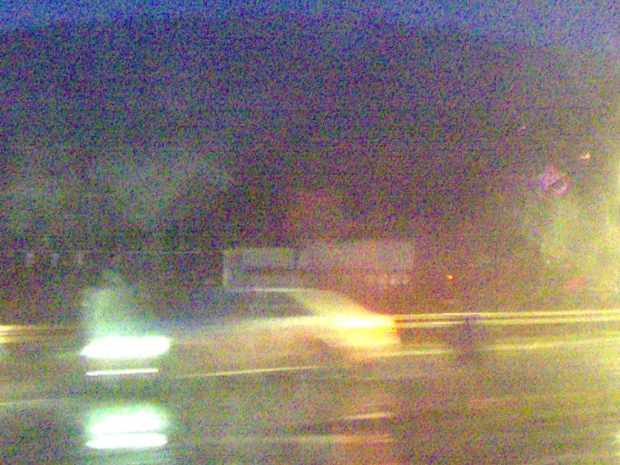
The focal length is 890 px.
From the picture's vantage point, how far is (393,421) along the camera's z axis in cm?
961

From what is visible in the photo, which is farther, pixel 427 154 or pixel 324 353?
pixel 324 353

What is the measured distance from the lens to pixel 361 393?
1139cm

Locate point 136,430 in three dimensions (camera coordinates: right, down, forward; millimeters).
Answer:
(-1756, 1925, 8860)

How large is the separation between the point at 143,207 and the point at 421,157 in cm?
779

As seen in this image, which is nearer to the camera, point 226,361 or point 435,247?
point 435,247

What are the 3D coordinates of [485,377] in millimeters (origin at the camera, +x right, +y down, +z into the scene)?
(2028, 1630, 10473)

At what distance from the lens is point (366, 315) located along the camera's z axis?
14345 millimetres

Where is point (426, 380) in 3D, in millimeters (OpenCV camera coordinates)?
(1362, 1690, 10609)

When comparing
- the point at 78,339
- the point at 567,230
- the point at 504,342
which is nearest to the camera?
the point at 504,342

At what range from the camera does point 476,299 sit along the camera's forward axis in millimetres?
10528

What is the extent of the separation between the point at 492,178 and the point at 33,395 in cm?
624

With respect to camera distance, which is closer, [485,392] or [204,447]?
[204,447]

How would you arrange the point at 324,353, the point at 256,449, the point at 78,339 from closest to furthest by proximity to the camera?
the point at 256,449, the point at 324,353, the point at 78,339

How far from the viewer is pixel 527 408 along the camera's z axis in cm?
1032

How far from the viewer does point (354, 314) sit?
1420cm

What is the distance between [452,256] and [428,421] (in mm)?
1926

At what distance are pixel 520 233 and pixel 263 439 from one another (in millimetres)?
4011

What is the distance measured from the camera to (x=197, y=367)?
12398 mm

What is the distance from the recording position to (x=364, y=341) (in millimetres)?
14268

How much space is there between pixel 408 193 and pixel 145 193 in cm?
755

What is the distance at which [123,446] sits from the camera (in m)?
7.97

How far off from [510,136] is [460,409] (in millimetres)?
3078
